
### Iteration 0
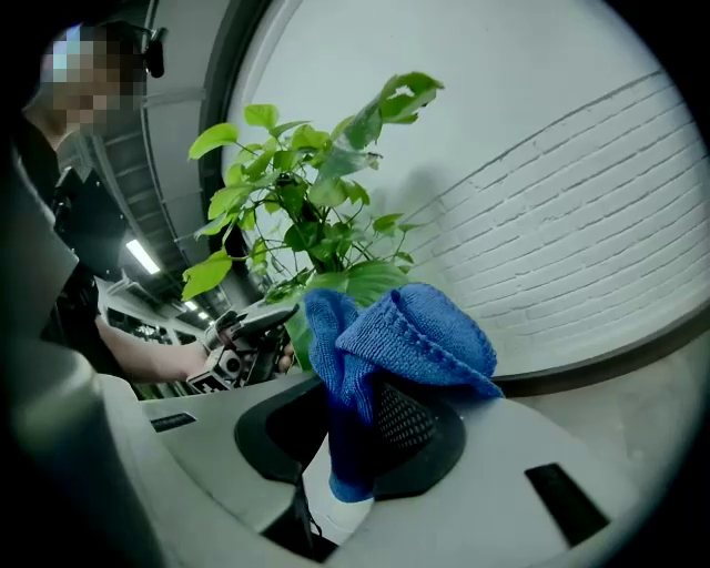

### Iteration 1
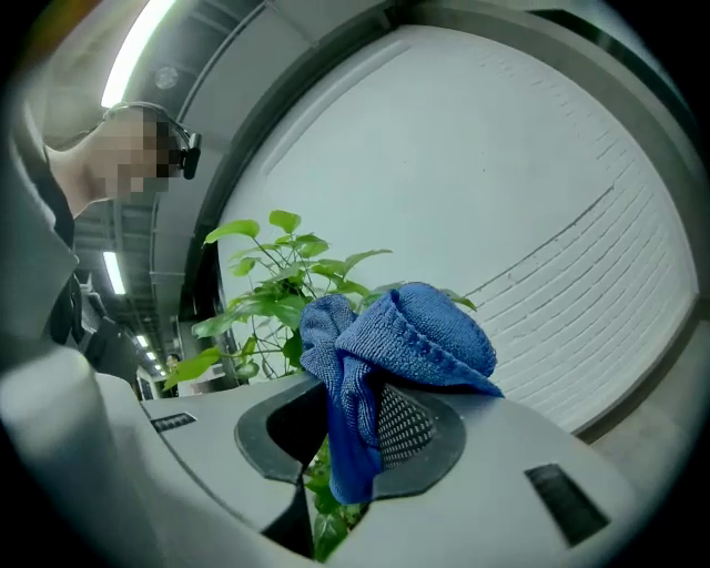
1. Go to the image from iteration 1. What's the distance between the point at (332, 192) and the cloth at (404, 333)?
Just about 103.3 centimeters.
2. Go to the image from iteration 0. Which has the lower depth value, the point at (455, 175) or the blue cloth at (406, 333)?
The blue cloth at (406, 333), it seems.
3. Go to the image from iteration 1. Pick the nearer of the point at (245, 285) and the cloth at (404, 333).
The cloth at (404, 333), I think.
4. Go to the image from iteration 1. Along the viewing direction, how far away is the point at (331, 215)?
Its depth is about 92.2 centimeters.
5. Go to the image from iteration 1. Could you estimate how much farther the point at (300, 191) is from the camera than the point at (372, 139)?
The point at (300, 191) is farther by 29.4 centimeters.
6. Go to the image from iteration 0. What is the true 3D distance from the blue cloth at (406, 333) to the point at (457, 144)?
66.0 centimeters
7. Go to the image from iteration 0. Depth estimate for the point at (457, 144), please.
Approximately 40.5 centimeters.
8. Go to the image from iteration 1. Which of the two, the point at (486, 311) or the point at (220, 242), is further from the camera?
It's the point at (220, 242).
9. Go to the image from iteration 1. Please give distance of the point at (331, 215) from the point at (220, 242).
Looks like 217.1 centimeters.
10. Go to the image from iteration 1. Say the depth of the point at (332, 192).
Maybe 92.1 centimeters.
